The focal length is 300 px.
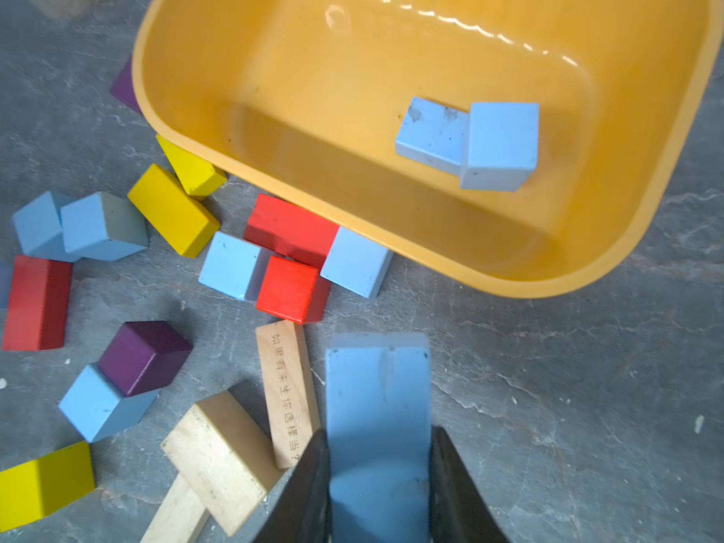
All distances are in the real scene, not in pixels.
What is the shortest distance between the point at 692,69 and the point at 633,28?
0.168 ft

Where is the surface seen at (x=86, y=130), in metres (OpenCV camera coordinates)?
(-0.210, -0.101, 0.244)

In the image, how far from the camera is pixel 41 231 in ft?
0.664

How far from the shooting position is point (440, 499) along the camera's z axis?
7.2cm

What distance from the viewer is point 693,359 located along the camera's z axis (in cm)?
15.2

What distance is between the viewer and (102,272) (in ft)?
0.743

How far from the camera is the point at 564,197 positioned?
0.555 feet

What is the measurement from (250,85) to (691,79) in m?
0.233

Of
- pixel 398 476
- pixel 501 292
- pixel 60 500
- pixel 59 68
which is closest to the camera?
pixel 398 476

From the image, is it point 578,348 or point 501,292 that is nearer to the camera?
point 501,292

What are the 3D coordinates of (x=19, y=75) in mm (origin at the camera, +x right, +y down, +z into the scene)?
(-280, -150, 263)

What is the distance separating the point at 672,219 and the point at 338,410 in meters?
0.206

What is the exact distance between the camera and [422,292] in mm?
182

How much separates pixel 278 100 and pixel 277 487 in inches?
9.06

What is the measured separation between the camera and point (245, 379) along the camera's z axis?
19.7cm

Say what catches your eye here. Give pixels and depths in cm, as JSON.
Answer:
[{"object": "long blue building block", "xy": [378, 385], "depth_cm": 8.1}]

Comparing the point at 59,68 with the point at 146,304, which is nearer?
the point at 146,304

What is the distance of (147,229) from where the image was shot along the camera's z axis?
0.223 metres
